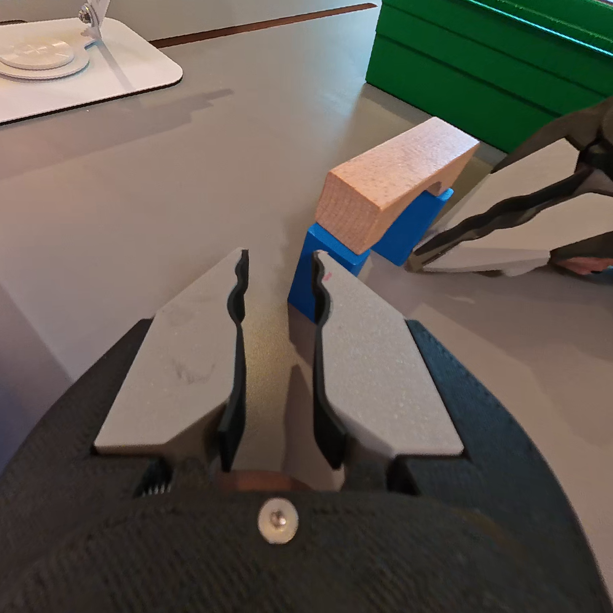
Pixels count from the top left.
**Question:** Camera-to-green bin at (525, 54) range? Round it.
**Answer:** about 0.30 m

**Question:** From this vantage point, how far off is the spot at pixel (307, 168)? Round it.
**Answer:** about 0.28 m

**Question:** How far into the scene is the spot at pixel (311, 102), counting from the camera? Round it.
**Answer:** about 0.35 m

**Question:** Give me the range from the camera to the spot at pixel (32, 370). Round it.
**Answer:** about 0.16 m

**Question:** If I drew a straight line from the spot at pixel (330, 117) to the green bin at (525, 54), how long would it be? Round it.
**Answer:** about 0.17 m

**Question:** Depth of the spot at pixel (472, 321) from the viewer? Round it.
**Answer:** about 0.23 m

